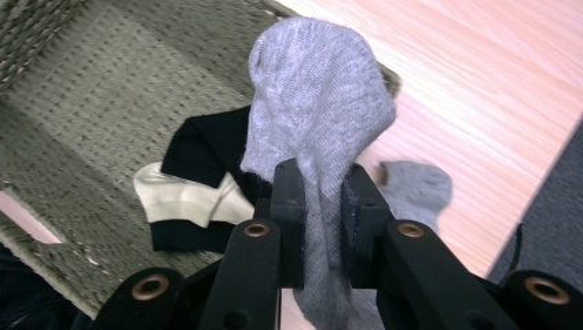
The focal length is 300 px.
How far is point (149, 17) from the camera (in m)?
0.364
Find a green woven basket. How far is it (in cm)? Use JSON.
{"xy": [118, 66], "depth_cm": 35.6}
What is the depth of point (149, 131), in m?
0.340
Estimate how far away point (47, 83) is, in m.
0.358
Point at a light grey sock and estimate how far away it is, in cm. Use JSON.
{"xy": [415, 191], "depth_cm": 29.4}
